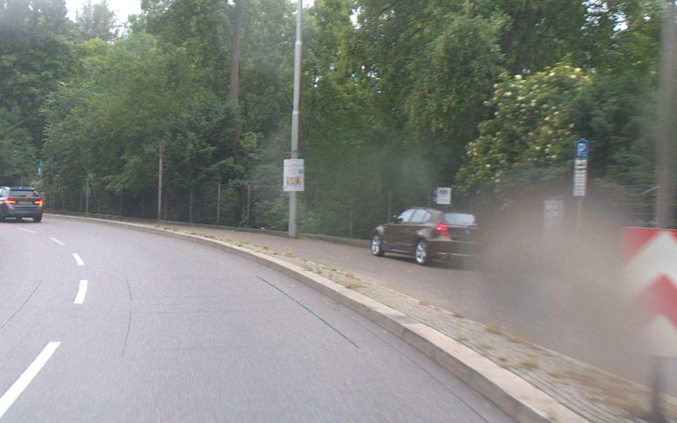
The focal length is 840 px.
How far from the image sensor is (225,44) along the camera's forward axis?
50.8 meters

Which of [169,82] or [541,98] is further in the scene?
[169,82]

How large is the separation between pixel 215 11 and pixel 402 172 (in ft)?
48.4

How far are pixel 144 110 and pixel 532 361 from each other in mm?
39770

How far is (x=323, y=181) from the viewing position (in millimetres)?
39142

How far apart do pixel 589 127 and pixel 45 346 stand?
17447 mm

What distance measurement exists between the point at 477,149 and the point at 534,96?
7.12 feet

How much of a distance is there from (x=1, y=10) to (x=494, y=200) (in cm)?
4967

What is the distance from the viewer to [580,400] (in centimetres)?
578

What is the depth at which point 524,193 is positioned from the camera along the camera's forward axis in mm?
23052

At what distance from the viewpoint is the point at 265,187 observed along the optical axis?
1526 inches

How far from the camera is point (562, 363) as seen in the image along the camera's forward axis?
7039 mm

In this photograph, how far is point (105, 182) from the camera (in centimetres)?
4776

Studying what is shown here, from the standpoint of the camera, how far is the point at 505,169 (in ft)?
78.5

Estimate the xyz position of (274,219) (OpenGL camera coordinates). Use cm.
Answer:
(-291, -34, -3804)

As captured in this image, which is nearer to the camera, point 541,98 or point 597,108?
point 597,108

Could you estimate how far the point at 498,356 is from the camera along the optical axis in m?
7.28

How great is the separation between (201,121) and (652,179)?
26.6 m

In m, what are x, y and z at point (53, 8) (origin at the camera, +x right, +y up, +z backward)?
(-21.27, 14.46, -61.34)

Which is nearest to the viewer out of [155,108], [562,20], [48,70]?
[562,20]

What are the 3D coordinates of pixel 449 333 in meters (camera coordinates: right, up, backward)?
(1.10, -1.16, -8.42)

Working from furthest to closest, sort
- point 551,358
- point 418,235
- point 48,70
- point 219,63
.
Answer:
point 48,70 > point 219,63 > point 418,235 > point 551,358

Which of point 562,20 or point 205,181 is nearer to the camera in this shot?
point 562,20
